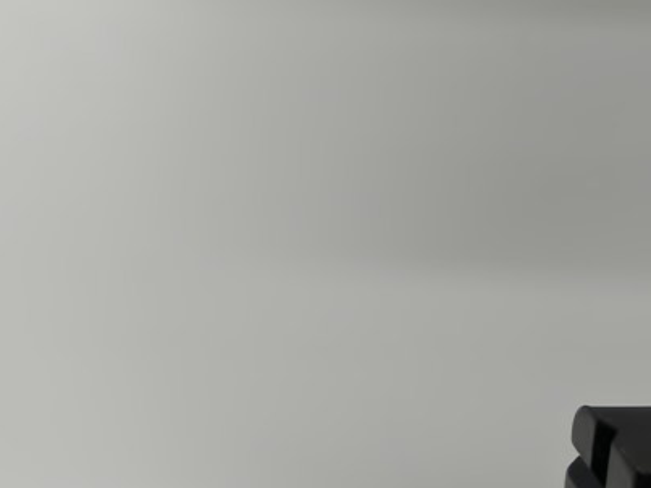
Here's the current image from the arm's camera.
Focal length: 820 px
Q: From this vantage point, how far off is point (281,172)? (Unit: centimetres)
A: 39.9 centimetres.
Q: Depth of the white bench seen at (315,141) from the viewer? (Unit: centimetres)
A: The camera is 39.4 centimetres from the white bench seen at (315,141).
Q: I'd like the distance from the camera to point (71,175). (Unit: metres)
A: About 0.390 metres.
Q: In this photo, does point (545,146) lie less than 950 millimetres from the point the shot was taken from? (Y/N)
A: Y
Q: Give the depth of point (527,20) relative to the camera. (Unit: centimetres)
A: About 38.2 centimetres.
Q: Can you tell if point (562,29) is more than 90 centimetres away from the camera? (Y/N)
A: N
